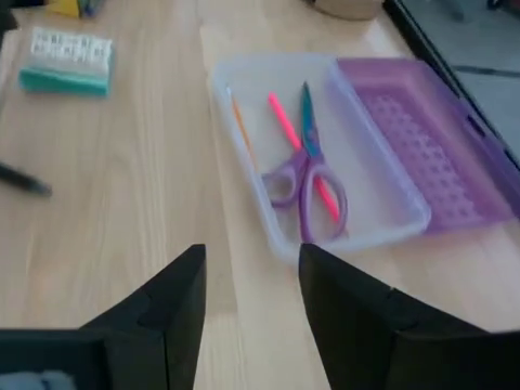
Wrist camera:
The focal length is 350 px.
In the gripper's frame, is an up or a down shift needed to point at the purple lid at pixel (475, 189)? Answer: down
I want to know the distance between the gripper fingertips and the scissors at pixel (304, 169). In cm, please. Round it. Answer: approximately 21 centimetres
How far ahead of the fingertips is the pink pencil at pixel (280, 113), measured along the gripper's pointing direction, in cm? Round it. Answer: approximately 26 centimetres
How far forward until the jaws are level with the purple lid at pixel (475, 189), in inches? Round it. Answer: approximately 9 inches
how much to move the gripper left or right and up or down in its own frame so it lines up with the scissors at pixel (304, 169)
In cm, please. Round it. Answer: right by 6 centimetres, down by 3 centimetres
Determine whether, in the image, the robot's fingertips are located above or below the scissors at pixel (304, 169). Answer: below
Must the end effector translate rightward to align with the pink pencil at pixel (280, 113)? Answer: yes
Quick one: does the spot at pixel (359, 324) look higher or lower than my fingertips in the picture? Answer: lower
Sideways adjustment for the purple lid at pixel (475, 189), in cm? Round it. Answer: right by 25 centimetres
